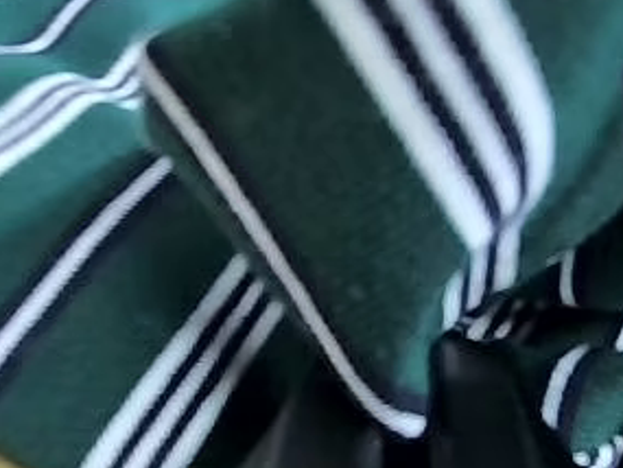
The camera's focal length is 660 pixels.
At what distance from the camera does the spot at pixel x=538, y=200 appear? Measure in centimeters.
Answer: 7.0
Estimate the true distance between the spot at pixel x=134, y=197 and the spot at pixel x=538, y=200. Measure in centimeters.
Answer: 5.7
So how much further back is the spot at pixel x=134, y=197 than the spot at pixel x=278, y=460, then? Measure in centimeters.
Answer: 3.6
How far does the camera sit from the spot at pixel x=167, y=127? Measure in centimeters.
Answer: 6.8
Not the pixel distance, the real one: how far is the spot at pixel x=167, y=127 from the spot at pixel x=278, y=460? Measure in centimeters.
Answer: 3.5
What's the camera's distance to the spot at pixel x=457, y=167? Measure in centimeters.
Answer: 6.5
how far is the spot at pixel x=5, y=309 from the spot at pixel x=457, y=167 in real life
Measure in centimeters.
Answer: 5.8
